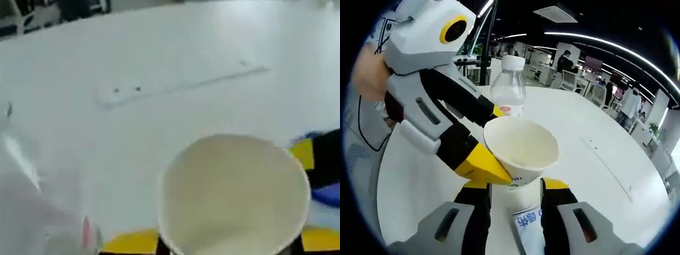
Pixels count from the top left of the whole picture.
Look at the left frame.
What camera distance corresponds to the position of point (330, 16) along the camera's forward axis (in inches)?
32.08

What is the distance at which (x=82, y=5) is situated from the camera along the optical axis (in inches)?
94.06

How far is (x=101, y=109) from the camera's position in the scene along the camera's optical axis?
0.369m

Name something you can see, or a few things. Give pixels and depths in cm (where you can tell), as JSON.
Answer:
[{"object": "round white table", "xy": [169, 65], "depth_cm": 47.2}, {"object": "clear plastic bottle", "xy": [3, 184]}]

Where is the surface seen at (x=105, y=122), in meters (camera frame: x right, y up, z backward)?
(-0.085, 0.005, -0.342)

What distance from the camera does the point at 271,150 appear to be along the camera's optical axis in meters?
0.126

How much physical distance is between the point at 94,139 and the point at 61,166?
5.6 cm

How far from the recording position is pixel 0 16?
1996 mm

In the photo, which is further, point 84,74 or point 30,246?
point 84,74

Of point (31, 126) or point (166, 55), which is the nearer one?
point (31, 126)

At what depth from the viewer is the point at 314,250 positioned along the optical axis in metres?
0.075

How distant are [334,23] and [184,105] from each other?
29.30 inches

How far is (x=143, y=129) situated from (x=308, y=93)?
0.257 m

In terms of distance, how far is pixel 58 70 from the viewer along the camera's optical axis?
496 mm

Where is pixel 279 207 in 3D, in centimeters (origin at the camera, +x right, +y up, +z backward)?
(5.2, -4.0, -11.7)

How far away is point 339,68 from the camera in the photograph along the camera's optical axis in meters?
0.443

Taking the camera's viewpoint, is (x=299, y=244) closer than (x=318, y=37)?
Yes

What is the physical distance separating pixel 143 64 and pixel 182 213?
402mm
